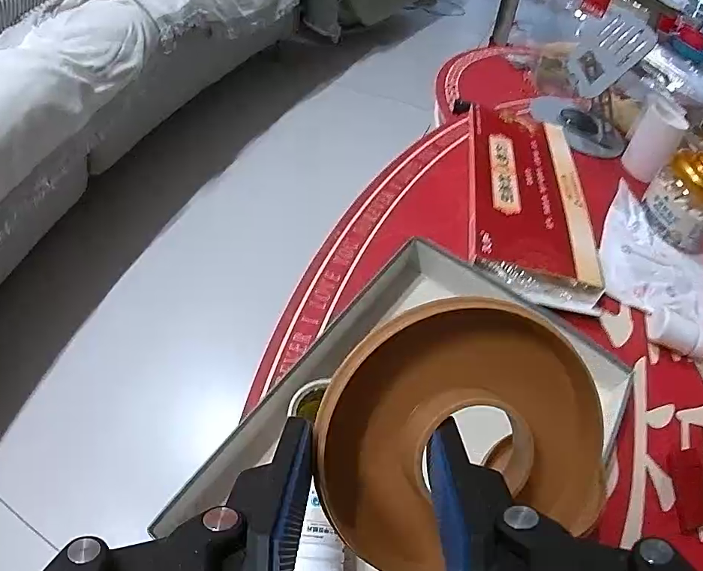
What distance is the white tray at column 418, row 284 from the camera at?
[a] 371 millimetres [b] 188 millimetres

a

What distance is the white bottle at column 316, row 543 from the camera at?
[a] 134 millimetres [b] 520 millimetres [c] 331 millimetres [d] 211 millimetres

d

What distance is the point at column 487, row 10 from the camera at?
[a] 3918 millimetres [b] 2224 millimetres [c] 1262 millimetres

b

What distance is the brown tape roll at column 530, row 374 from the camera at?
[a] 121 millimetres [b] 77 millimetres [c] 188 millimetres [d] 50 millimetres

a

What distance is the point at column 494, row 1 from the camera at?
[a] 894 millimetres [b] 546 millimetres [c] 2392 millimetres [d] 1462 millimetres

c

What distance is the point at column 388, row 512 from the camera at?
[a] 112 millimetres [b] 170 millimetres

a

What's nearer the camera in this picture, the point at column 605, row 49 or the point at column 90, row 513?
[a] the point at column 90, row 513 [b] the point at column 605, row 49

b

